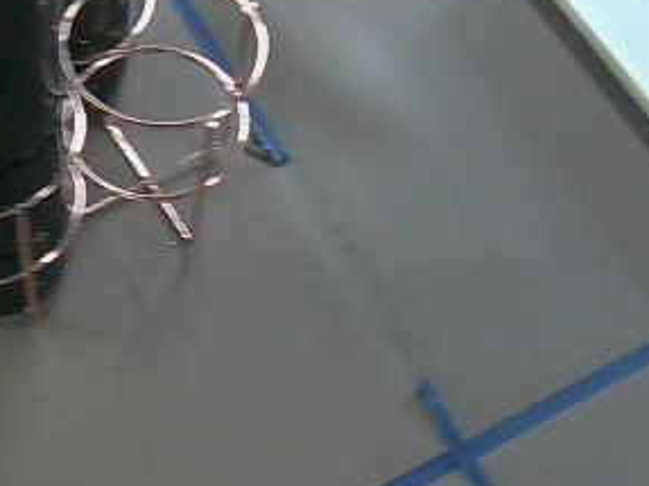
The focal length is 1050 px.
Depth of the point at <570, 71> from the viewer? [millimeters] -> About 637 mm from the camera.
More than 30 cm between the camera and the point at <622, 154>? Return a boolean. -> true
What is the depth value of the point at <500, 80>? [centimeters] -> The depth is 61.9 cm.
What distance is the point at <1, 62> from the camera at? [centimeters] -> The depth is 34.4 cm.
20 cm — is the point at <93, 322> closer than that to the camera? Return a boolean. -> false
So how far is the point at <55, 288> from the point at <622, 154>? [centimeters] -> Close to 33.0 cm.
